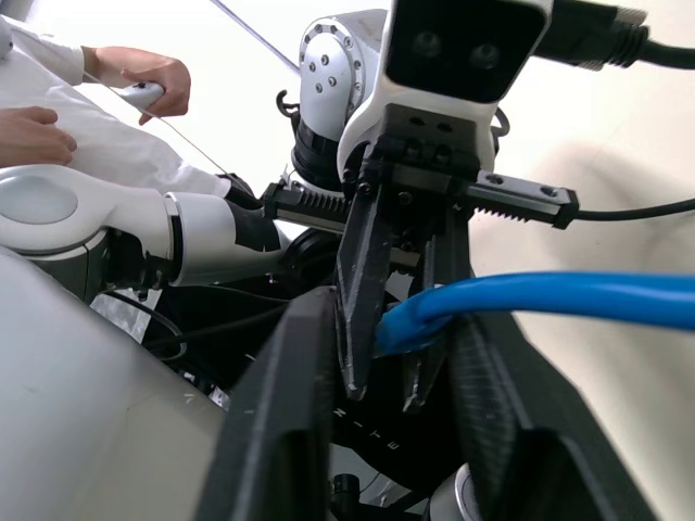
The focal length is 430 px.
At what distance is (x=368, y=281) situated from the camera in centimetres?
10.4

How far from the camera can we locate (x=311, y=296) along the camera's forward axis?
8.3cm

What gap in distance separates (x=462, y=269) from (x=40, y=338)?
0.189 m

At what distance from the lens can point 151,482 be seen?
0.179 metres

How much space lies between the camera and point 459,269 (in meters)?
0.117

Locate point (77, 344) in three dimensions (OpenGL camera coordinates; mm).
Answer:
(-124, -39, -199)

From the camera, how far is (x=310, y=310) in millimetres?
79

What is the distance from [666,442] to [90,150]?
0.817 meters

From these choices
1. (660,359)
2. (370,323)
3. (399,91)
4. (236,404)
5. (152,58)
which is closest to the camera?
(236,404)

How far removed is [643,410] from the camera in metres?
0.214

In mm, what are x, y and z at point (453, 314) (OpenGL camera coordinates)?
(19, -9, -75)

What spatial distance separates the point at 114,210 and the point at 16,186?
0.051 m

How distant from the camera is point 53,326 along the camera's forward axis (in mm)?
199

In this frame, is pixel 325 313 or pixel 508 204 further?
pixel 508 204

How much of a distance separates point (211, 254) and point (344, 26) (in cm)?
16.9

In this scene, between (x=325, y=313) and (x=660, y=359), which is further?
(x=660, y=359)

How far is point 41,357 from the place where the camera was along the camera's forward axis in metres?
0.187
